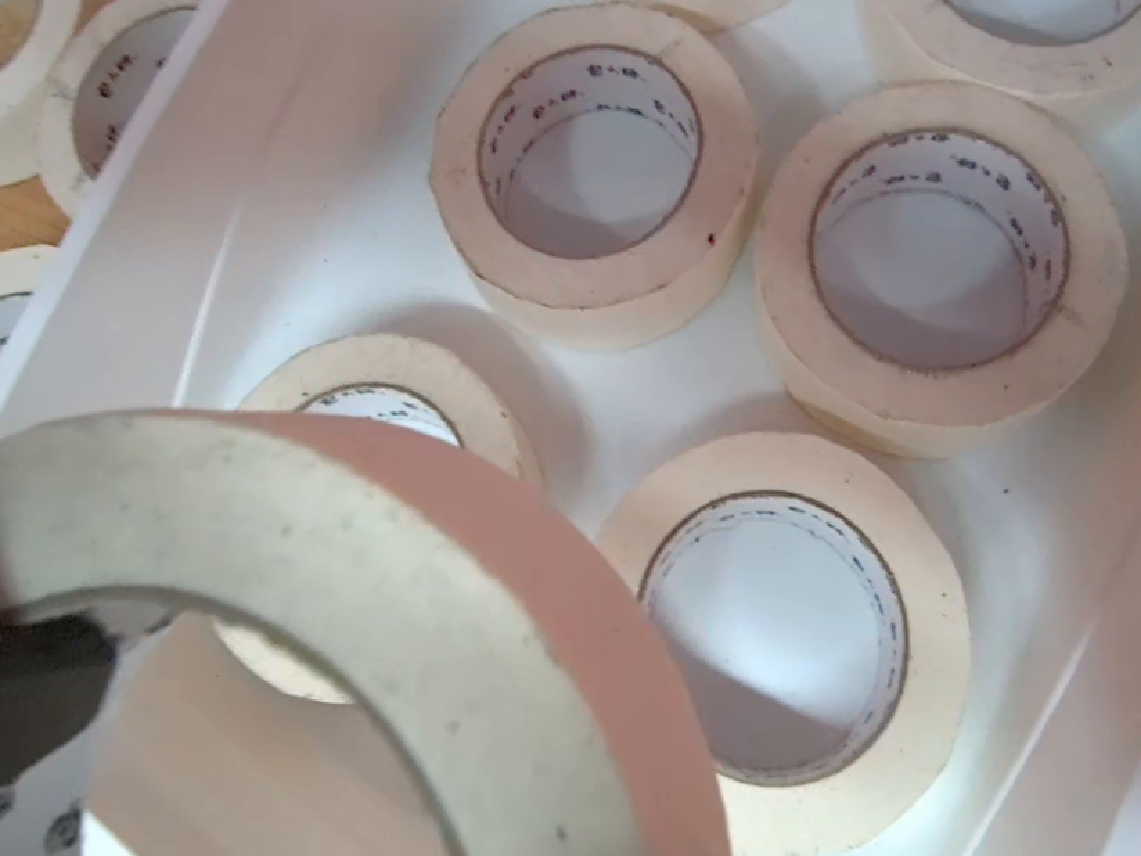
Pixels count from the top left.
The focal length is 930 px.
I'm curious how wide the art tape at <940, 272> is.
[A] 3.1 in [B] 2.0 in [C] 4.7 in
C

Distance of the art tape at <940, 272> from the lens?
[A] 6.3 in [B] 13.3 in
B

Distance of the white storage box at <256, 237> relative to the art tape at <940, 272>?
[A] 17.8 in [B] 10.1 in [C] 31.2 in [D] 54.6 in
B

